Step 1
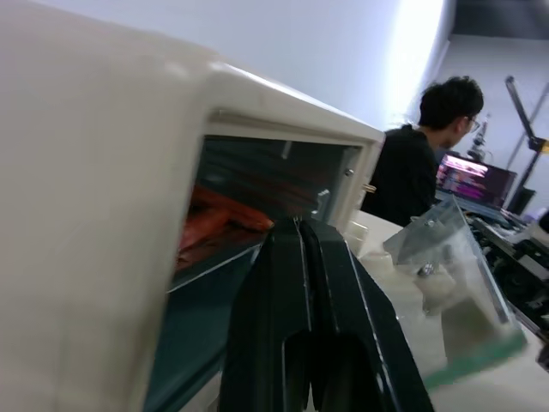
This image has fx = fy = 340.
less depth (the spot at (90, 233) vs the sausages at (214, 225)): the spot at (90, 233)
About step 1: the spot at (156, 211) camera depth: 82 millimetres
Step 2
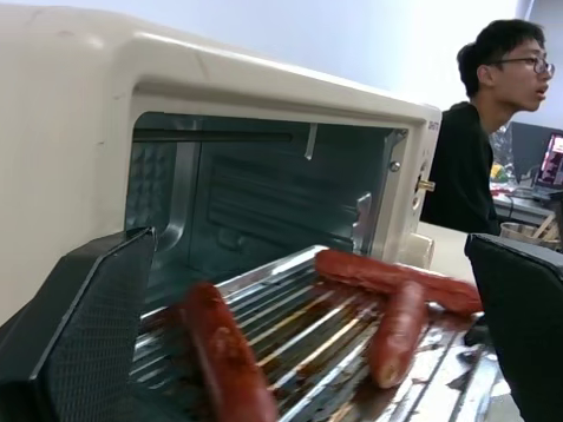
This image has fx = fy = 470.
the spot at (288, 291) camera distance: 314 millimetres
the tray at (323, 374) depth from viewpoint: 226 millimetres
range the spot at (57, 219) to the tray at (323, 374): 157 millimetres
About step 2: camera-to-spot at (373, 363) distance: 232 millimetres
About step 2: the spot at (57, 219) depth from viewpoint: 112 millimetres
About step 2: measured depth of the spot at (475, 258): 101 millimetres
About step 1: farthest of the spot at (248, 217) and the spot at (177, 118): the spot at (248, 217)
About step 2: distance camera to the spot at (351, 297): 320 millimetres
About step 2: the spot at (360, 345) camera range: 256 millimetres
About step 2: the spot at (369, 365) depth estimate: 235 millimetres
